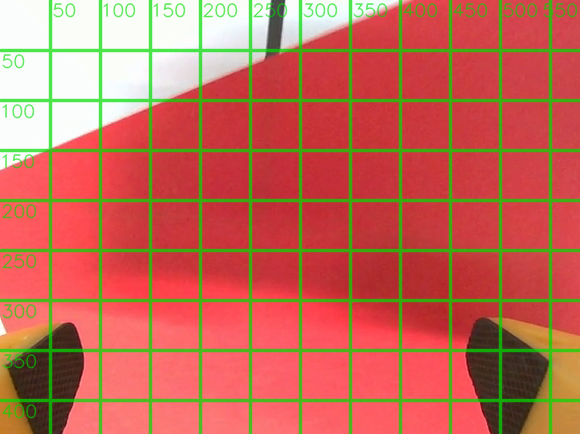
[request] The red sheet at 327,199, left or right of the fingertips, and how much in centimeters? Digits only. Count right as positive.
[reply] 1.5
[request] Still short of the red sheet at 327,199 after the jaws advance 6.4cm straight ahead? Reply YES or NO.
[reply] NO.
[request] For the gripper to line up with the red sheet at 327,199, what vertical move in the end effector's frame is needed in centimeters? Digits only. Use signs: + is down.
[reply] -2.0
